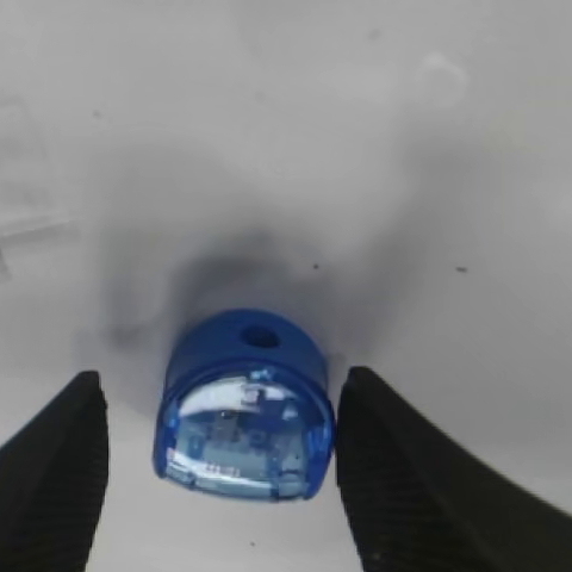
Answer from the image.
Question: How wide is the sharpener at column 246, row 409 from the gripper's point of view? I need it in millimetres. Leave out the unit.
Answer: 35

